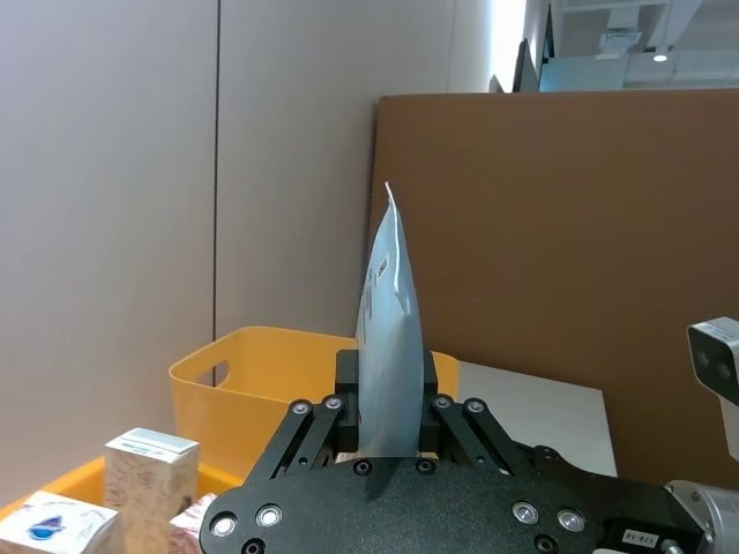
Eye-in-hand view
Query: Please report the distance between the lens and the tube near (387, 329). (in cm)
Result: 13.8
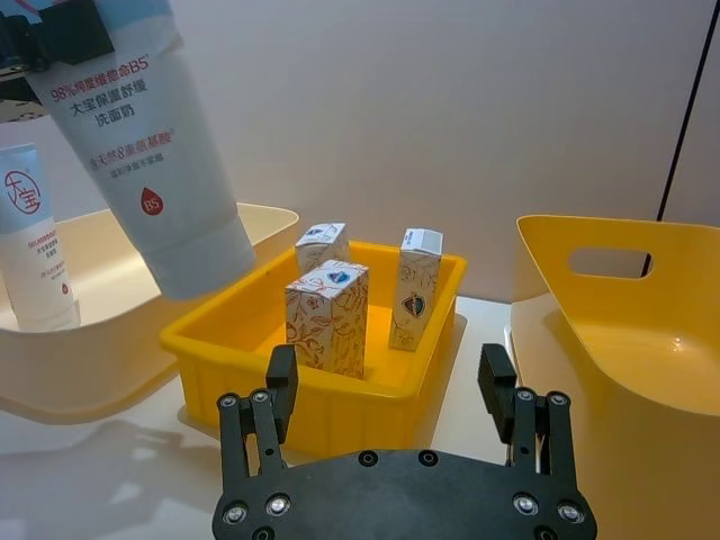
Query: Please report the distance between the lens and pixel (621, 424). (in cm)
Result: 18.6
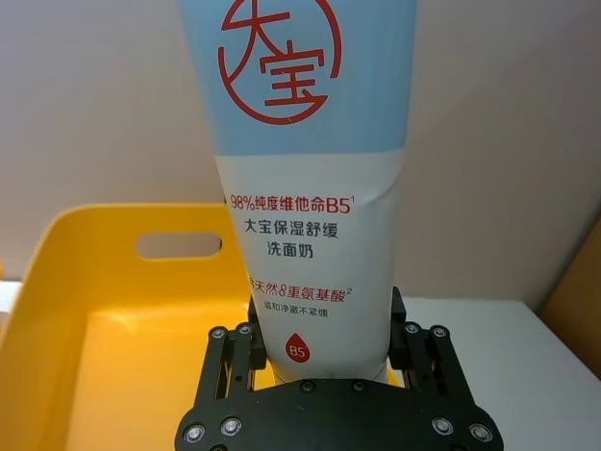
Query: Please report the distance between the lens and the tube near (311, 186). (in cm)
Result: 10.8
